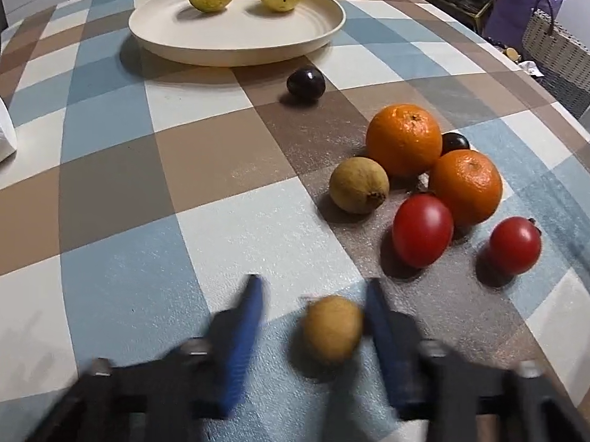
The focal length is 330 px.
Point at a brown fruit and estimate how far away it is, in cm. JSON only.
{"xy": [358, 187], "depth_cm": 16.7}
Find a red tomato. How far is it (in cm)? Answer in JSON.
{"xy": [423, 225], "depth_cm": 14.9}
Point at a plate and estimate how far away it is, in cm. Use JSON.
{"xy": [246, 33], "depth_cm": 29.2}
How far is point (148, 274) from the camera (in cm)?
14.3
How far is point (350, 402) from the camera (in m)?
0.12
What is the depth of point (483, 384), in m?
0.07
